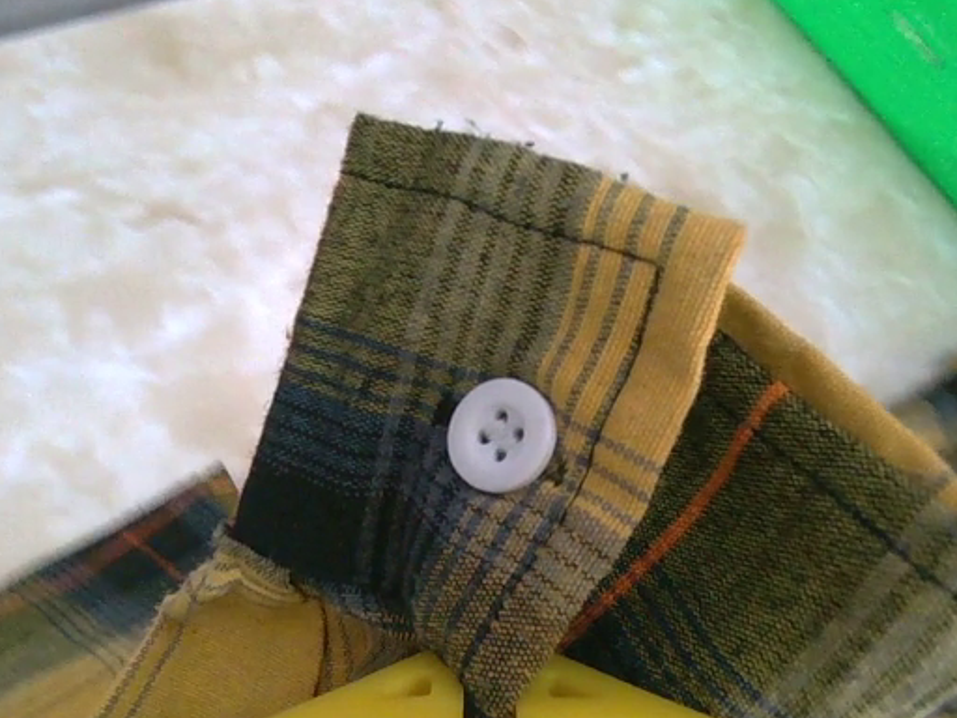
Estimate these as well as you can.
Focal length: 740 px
If the image were mirrored left to right before planning, on which side, right or left, would the plaid shirt near [724, 468] appear?
left

Starting from the middle of the photo, should the arm slide left or right to touch the plaid shirt near [724, 468]?
right

